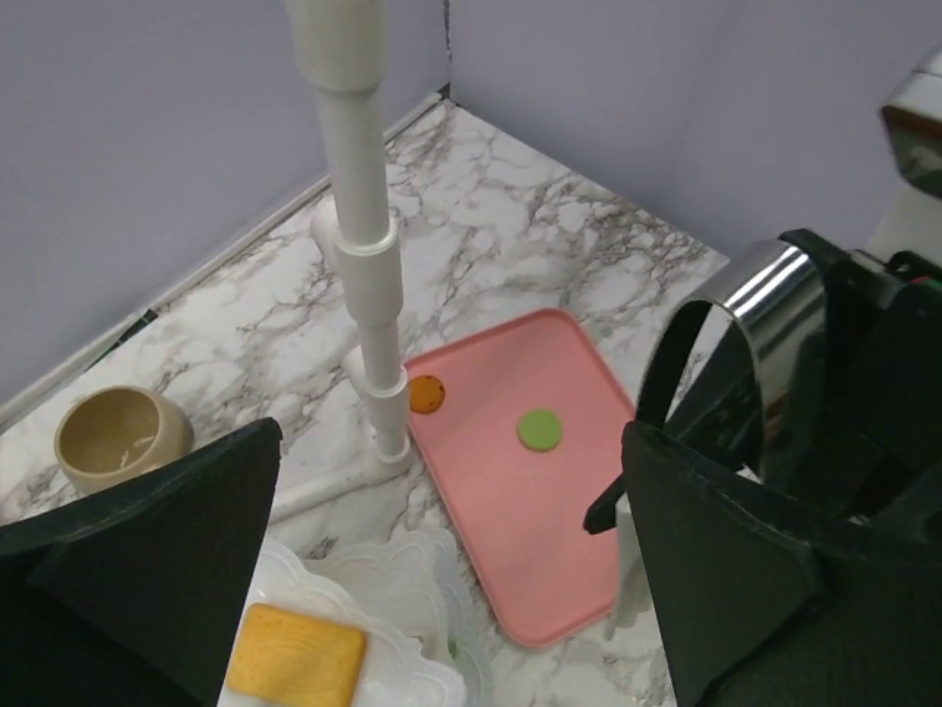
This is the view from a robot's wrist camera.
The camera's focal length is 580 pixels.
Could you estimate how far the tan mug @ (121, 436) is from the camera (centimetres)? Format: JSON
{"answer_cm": 52.3}
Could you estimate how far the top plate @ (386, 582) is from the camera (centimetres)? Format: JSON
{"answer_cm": 37.2}
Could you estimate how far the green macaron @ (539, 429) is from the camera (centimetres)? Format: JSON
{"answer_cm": 59.2}
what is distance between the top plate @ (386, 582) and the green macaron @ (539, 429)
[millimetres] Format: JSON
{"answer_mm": 262}
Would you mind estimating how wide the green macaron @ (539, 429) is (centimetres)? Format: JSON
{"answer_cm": 4.7}
